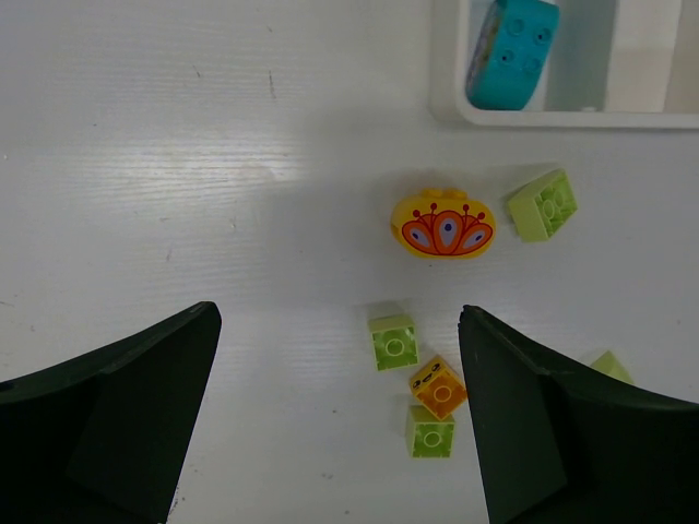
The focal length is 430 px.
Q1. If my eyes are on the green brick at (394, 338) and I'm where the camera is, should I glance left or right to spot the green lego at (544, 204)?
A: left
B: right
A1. B

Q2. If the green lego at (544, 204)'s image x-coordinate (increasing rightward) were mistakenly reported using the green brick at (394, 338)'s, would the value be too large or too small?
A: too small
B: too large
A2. A

